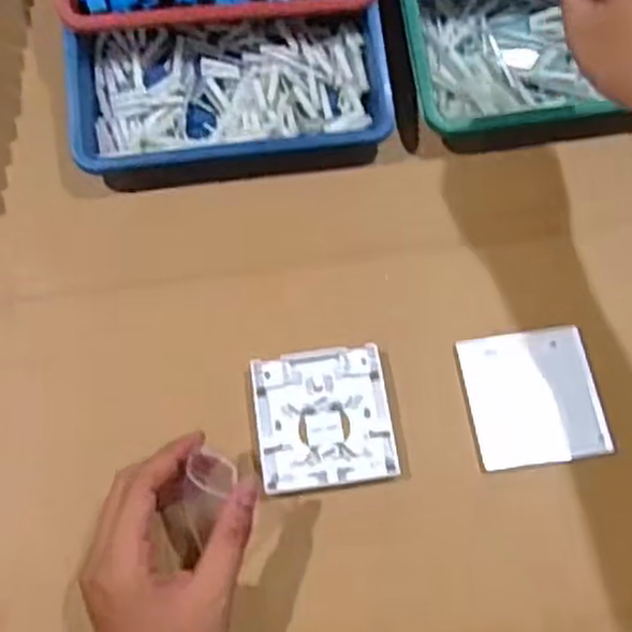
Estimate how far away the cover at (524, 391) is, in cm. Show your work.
Edges: (517, 332), (547, 466)
Real span ≈ 9.1 cm
Apparent span = √((547 − 517)² + (466 − 332)²) = 137 px
Focal length ≈ 780 px
Distance from the camera = focal length × real span ÷ apparent span = 780 × 9.1 ÷ 137 = 51.8 cm
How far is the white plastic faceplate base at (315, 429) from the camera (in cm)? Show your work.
Edges: (253, 432), (392, 413)
Real span ≈ 9.3 cm
Apparent span = √((392 − 253)² + (432 − 413)²) = 140 px
Distance from the camera = focal length × real span ÷ apparent span = 780 × 9.3 ÷ 140 = 51.8 cm
